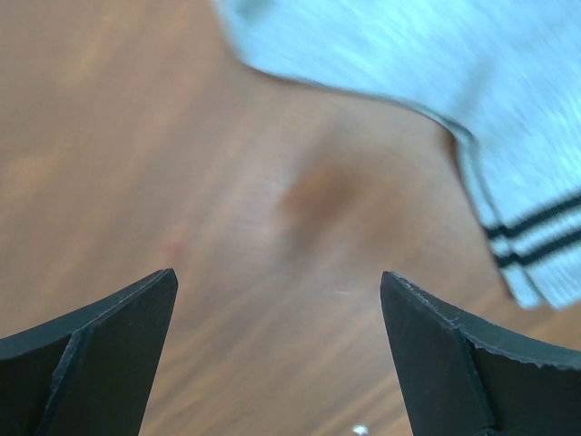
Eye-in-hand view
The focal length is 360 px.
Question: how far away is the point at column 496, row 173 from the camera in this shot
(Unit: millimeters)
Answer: The camera is 207 mm from the point at column 496, row 173.

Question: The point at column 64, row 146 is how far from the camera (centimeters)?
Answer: It's about 26.0 cm away.

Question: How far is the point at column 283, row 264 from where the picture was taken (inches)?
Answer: 9.7 in, roughly.

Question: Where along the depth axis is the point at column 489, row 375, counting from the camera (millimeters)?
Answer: 68 mm, roughly.

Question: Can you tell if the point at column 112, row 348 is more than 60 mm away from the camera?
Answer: Yes

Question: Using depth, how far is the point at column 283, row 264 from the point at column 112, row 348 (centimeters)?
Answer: Roughly 15.6 cm.

